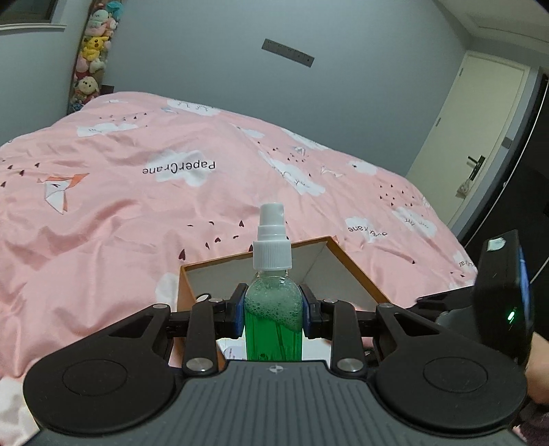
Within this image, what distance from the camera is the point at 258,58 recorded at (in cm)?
171.0

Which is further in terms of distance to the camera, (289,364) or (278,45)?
(278,45)

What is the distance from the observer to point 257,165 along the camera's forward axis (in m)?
0.63

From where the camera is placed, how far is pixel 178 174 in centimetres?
54.9

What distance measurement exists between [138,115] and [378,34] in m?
2.16

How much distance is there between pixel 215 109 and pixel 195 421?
132.0 cm

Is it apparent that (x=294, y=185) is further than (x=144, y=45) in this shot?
No

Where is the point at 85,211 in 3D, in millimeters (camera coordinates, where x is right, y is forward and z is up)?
(-300, 322, 28)

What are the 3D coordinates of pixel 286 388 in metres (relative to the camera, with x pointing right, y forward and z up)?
(0.003, 0.053, -0.038)

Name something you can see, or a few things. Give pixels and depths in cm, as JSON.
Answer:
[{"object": "green spray bottle", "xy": [273, 323], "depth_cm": 12.3}, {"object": "grey wall", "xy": [206, 69], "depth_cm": 168.7}, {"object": "door", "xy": [480, 137], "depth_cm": 165.1}, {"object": "bed", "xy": [120, 206], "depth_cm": 37.6}]

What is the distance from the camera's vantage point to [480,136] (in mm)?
1653

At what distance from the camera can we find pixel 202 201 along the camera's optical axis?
0.52 meters

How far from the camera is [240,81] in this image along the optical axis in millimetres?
1807

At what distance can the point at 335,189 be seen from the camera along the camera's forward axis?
0.87 meters

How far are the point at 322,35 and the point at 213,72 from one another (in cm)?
95.0

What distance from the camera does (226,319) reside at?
0.353ft

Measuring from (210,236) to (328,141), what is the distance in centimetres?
211.2

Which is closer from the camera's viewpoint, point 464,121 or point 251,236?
point 251,236
